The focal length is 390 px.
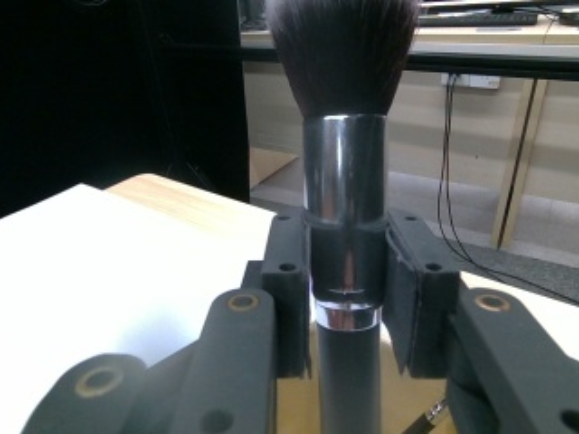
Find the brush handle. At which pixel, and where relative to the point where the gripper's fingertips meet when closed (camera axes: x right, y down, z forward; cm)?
[346,360], offset (0.0, 3.1, -1.1)

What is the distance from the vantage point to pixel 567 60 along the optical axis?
0.734 meters

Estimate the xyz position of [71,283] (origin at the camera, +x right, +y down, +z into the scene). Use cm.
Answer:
(-21.1, 6.4, 39.0)

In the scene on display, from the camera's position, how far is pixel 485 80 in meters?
1.154

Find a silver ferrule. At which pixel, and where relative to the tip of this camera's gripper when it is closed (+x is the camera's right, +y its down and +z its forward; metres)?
(342,190), offset (-0.002, -0.012, -0.020)

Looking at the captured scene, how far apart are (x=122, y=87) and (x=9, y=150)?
17.00 inches

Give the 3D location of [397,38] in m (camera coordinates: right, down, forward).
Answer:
(0.023, -0.038, 0.082)

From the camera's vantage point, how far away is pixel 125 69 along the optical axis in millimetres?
1447

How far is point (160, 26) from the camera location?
137.7 cm

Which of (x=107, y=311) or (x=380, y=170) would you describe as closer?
(x=380, y=170)

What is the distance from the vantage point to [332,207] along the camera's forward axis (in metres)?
0.093

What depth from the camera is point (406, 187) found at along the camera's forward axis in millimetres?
1492

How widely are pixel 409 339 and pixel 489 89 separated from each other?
1.310 metres

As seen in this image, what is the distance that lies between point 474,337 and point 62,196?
61.2cm

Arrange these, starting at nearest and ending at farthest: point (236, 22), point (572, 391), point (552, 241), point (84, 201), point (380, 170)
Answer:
point (572, 391), point (380, 170), point (84, 201), point (236, 22), point (552, 241)

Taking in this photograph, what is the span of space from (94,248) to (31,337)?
125mm

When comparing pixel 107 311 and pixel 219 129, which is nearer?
pixel 107 311

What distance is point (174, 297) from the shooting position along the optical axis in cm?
35.6

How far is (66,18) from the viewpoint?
1257 mm
